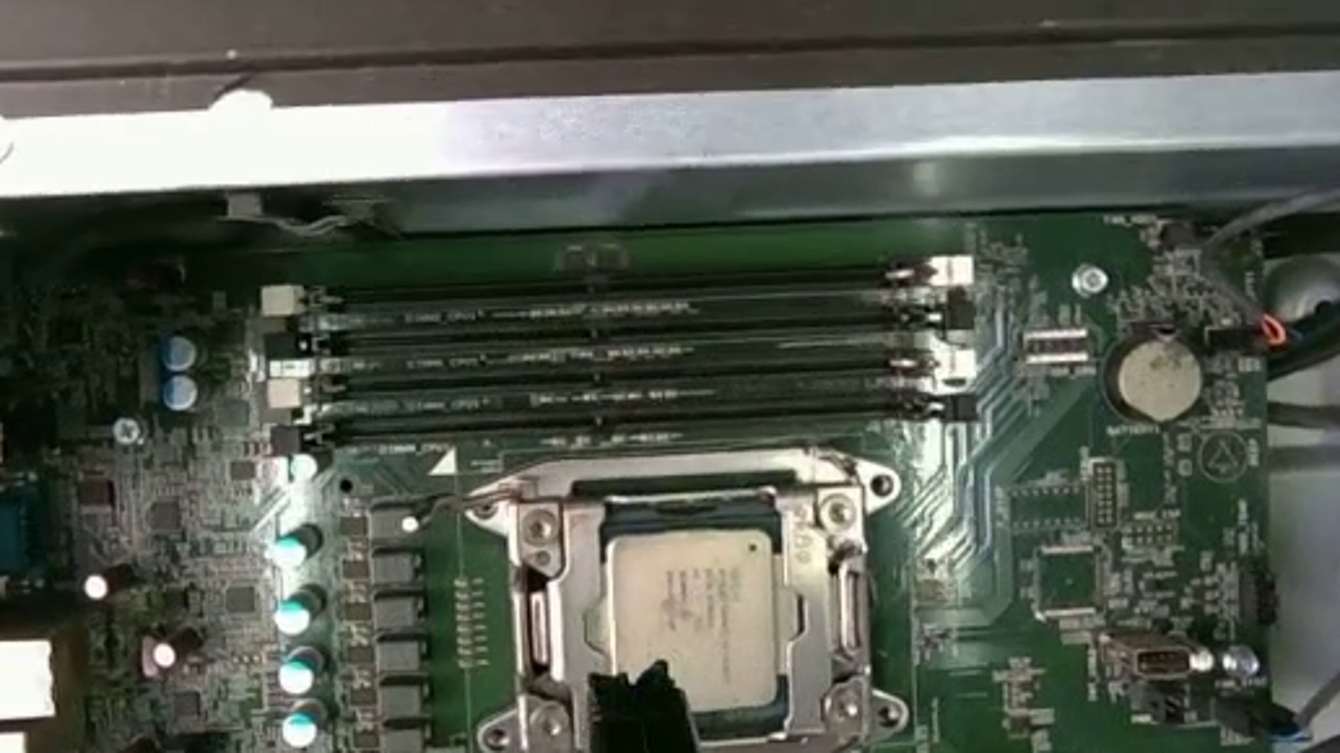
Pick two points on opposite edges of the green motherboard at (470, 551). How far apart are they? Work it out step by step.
Real size ≈ 29.3 cm
Endpoints: (36, 539), (1266, 574)
Size in the image = sqrt((1266 - 36)^2 + (574 - 539)^2) = 1230 px
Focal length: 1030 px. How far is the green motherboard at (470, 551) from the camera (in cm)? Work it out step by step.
Distance = focal length * real size / size in the image = 1030 * 29.3 / 1230 = 24.5 cm
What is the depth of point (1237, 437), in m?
0.248
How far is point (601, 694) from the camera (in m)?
0.154
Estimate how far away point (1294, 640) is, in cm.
26.5
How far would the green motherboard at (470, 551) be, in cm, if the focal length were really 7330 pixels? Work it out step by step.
Distance = focal length * real size / size in the image = 7330 * 29.3 / 1230 = 174.6 cm
